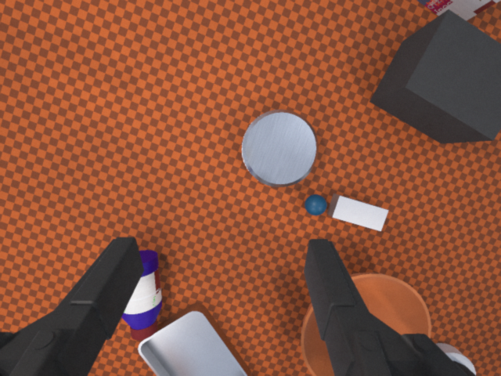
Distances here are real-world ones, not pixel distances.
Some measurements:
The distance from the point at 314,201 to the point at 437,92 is 6.3 inches.
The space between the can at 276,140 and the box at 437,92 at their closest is 3.3 inches.
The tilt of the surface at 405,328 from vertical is 34 deg.
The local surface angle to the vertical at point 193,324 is 90 deg.
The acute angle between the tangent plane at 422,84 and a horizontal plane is 0 deg.
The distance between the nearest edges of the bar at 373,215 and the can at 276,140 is 2.0 inches.
